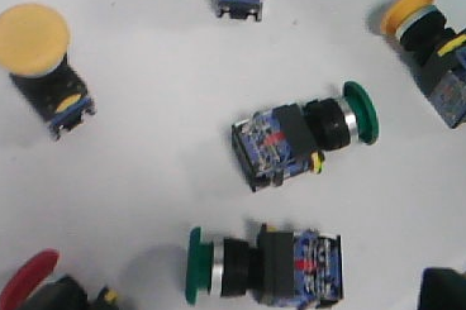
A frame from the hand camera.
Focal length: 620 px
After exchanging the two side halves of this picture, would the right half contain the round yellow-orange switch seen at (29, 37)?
yes
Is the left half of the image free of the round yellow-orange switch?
no
